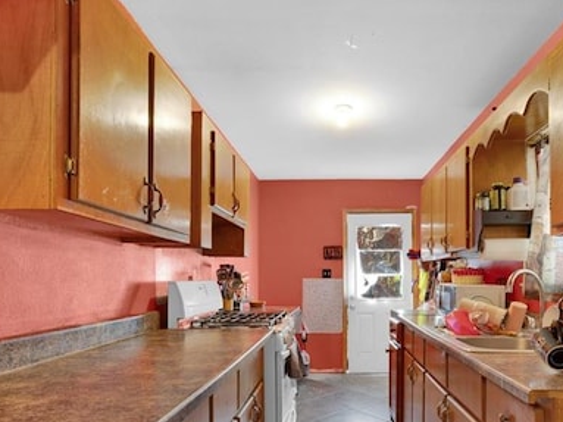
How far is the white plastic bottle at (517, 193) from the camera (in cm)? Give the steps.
Endpoints: (518, 177), (518, 210)
True size ~ 20.1 cm
Apparent size = 210 - 177 = 33 px
Focal length ~ 420 px
Depth = focal length * true size / apparent size = 420 * 20.1 / 33 = 255.8 cm
